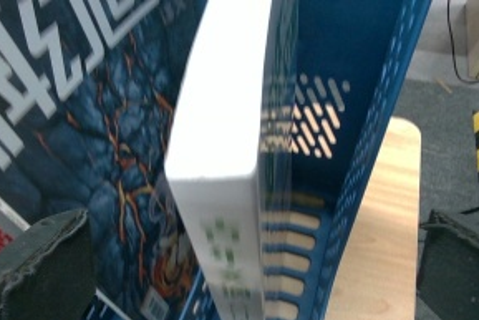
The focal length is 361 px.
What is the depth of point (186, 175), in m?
0.067
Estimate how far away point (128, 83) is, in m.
0.204
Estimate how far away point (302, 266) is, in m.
0.332
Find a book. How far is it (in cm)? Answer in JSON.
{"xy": [231, 166], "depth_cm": 6.6}
